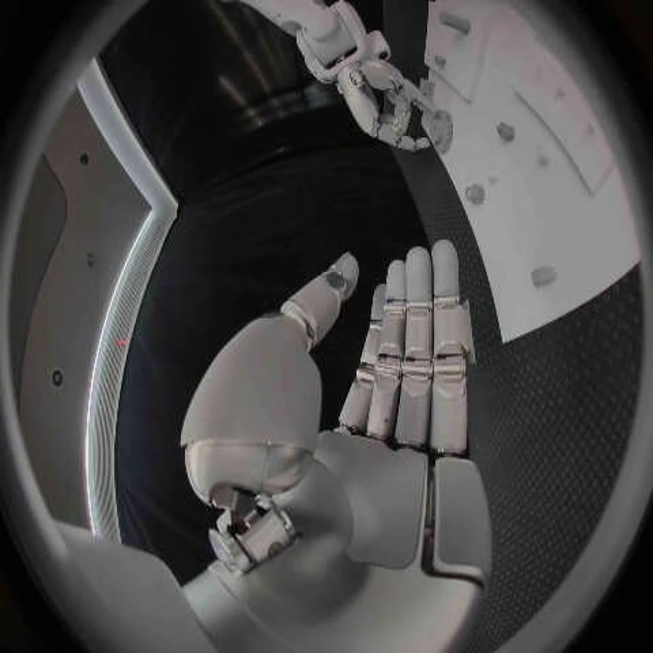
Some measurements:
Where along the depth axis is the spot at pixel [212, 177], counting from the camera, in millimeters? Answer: 1097mm
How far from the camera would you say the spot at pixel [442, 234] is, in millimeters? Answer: 316mm
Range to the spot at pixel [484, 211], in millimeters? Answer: 175mm
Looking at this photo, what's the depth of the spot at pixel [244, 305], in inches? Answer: 29.6in
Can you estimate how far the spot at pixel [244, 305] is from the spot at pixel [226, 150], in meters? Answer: 1.001m
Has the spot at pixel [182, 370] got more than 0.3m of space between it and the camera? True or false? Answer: true
